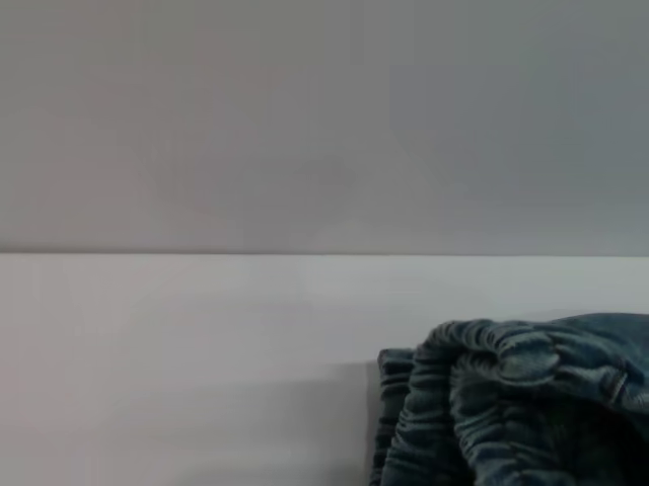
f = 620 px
Prompt: Please report the distance between the lens and the surface at [29, 204].
A: 33.0 centimetres
B: 48.0 centimetres
Response: A

Prompt: The surface at [481, 296] is how far from the camera?
A: 66.4 centimetres
B: 10.5 centimetres
C: 36.0 centimetres
D: 19.5 centimetres
Response: C

Prompt: Estimate depth: the surface at [122, 35].
A: 208.9 centimetres
B: 104.3 centimetres
C: 26.0 centimetres
D: 52.1 centimetres
Response: C

Prompt: The surface at [237, 429] is how far from the camera?
A: 61.3 centimetres
B: 28.2 centimetres
C: 90.4 centimetres
D: 41.6 centimetres
Response: B

Prompt: I need to know: is the surface at [73, 452] over 50 centimetres from the camera?
A: No
B: Yes
Response: A

Prompt: What is the depth value of the surface at [474, 189]?
A: 93.0 centimetres
B: 56.7 centimetres
C: 34.6 centimetres
D: 152.6 centimetres
Response: C

Prompt: How far is the surface at [228, 318] from where the picture was taken?
A: 110.4 centimetres
B: 60.1 centimetres
C: 32.7 centimetres
Response: C

